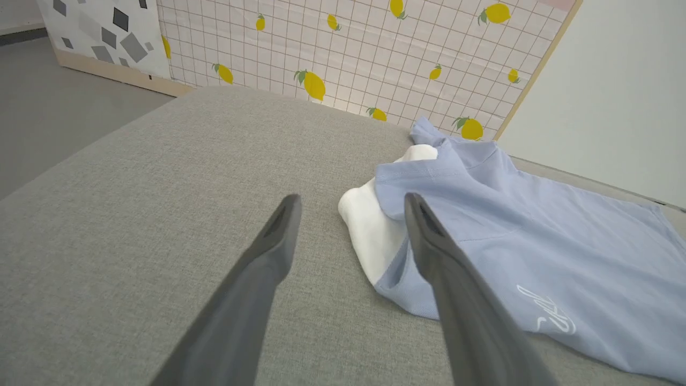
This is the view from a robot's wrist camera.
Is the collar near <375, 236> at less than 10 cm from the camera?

No.

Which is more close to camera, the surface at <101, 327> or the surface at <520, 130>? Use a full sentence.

Between the surface at <101, 327> and the surface at <520, 130>, the one closer to the camera is the surface at <101, 327>.

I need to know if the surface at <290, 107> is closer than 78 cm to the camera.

Yes.

